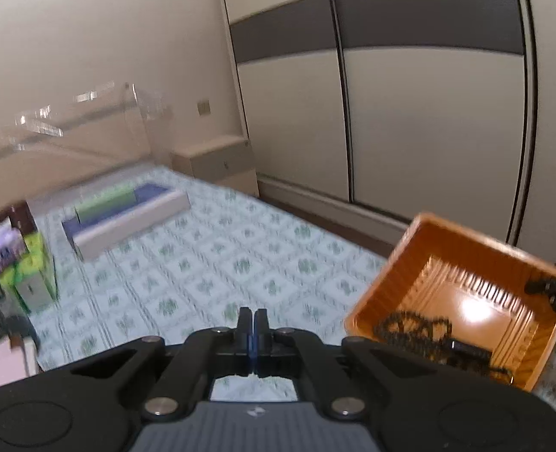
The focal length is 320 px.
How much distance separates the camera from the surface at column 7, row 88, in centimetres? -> 109.9 cm
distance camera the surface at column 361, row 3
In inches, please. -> 43.5 in
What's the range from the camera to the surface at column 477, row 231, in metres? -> 1.170 m
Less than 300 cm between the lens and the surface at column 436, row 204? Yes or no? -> yes
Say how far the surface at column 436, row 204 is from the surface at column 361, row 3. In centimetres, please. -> 94.2 cm
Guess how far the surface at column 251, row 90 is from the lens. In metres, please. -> 1.903 m
